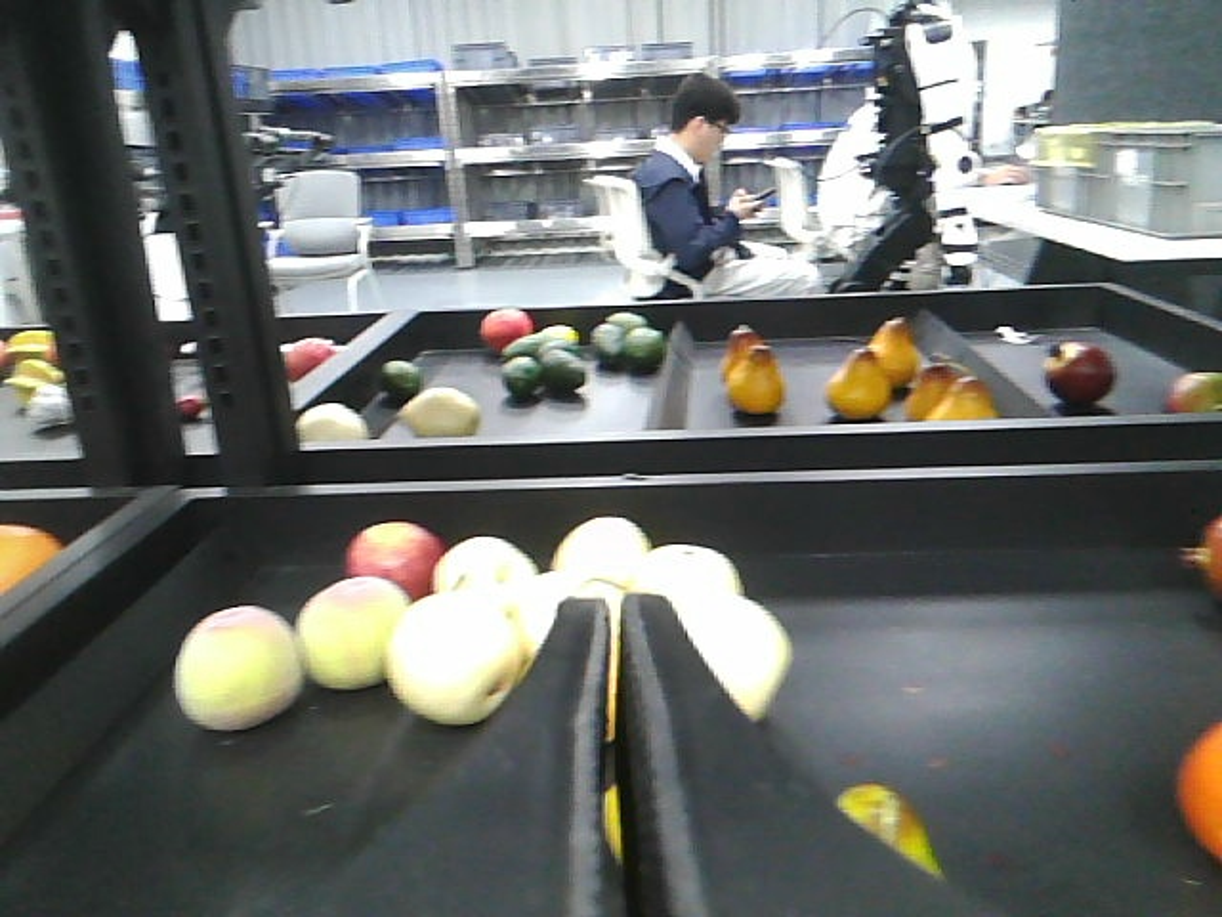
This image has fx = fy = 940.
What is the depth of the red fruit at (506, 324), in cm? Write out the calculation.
Actual size ~ 7.9 cm
Edge pixels: (484, 338), (525, 313)
Size in the image = sqrt((525 - 484)**2 + (338 - 313)**2) = 48 px
Depth = focal length * actual size / size in the image = 940 * 7.9 / 48 = 154.7 cm
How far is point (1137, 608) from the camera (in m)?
0.72
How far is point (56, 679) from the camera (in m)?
0.63
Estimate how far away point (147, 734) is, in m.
0.63
